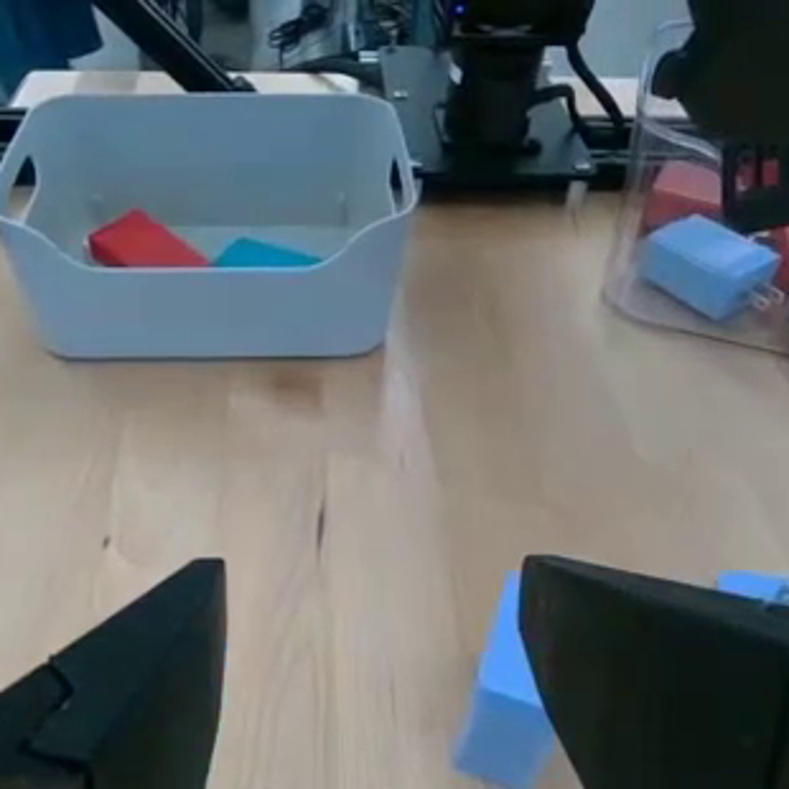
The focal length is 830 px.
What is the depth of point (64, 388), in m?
0.405
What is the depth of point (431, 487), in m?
0.363
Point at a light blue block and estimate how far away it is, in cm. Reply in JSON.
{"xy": [703, 263], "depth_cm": 43.6}
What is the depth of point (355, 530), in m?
0.345
